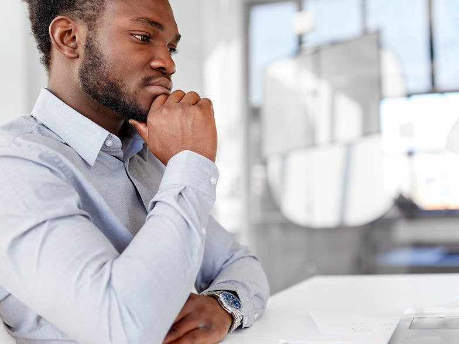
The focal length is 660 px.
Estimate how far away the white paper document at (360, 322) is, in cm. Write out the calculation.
Edges: (309, 314), (400, 317)
Physical size ≈ 16.6 cm
Size in the image = √((400 − 309)² + (317 − 314)²) = 91 px
Depth = focal length × physical size ÷ size in the image = 660 × 16.6 ÷ 91 = 120.4 cm
